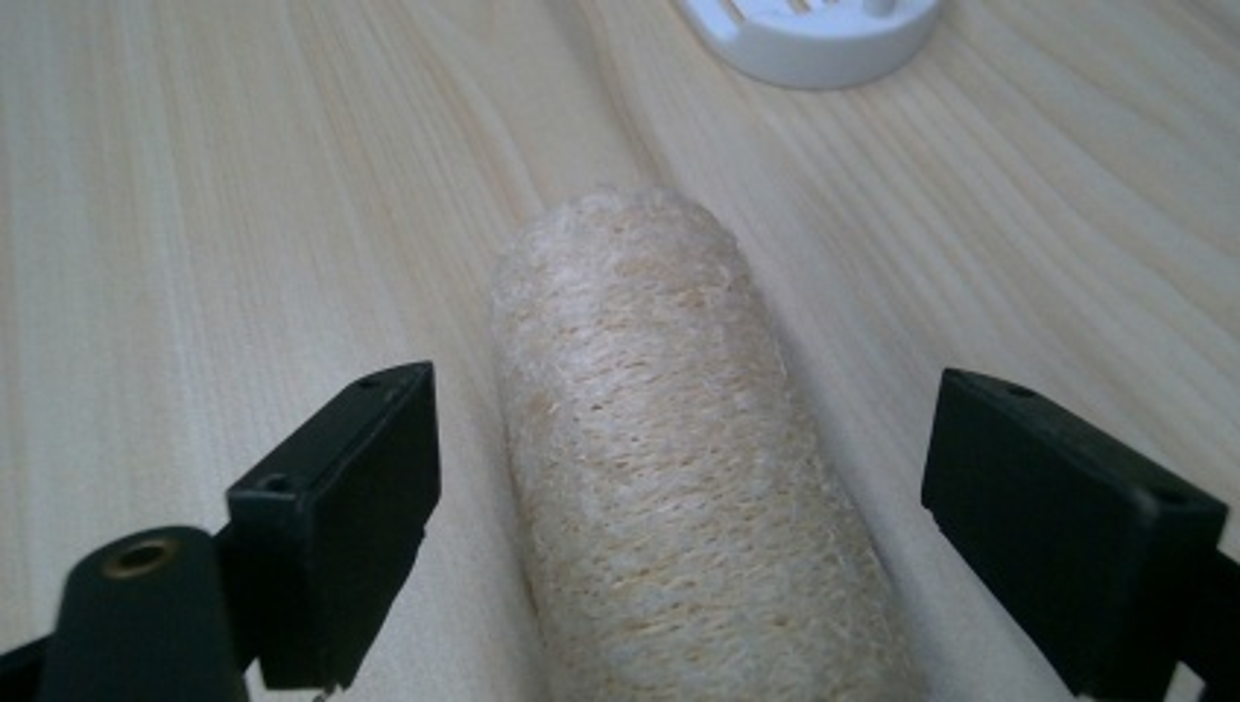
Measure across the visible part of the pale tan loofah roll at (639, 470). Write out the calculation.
Physical span: about 4.3 cm
Edges: (518, 497), (810, 434)
Apparent span = sqrt((810 - 518)^2 + (497 - 434)^2) = 299 px
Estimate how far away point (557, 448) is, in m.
0.09
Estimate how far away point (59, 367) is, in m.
0.14
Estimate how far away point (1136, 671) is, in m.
0.06
